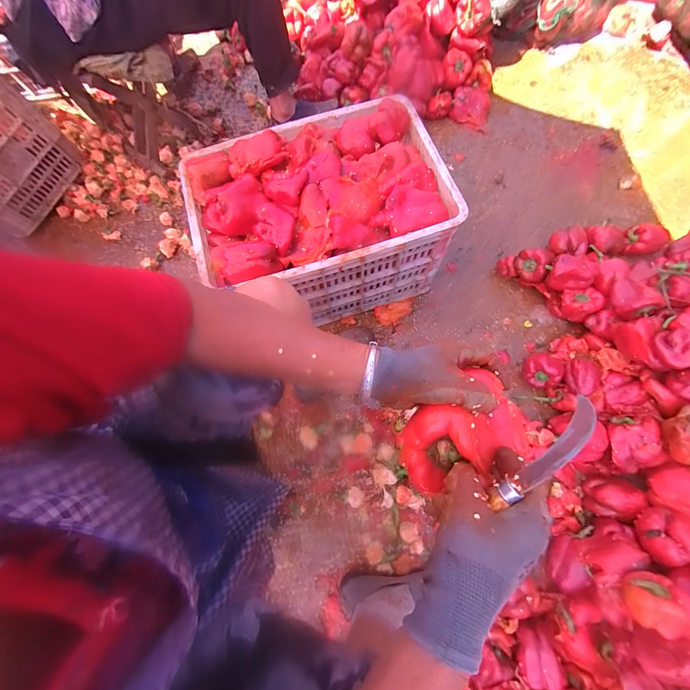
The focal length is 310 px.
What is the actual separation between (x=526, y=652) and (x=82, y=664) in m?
0.742

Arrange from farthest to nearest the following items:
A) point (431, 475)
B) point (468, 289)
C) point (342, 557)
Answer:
point (468, 289) → point (342, 557) → point (431, 475)

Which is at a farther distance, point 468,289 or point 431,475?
point 468,289

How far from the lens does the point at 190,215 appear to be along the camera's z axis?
0.619 meters

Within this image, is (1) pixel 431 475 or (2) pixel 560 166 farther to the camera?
(2) pixel 560 166

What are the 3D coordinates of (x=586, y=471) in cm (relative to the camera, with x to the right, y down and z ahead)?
(55.0, 28.8, 70.5)

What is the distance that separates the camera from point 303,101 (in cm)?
104.2

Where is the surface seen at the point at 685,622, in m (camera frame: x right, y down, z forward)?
(0.503, 0.410, 0.457)

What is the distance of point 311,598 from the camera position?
67.3 cm

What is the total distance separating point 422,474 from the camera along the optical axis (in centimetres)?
31.4

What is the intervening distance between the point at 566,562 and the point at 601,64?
1.585 metres

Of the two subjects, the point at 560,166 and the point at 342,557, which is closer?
the point at 342,557

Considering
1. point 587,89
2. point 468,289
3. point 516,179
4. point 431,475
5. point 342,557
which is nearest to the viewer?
point 431,475

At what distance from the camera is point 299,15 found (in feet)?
3.679

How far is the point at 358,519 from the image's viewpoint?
0.715 meters

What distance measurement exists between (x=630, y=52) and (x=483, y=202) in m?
0.857

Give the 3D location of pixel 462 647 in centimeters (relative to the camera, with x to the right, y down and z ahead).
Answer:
(7.5, 19.4, 19.8)

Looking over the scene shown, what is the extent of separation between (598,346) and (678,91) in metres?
1.061

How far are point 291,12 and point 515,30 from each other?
0.803 metres

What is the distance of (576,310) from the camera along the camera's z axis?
28.45 inches

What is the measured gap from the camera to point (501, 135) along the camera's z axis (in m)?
1.018

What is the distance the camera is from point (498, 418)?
324 millimetres

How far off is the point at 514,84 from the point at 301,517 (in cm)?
155.4
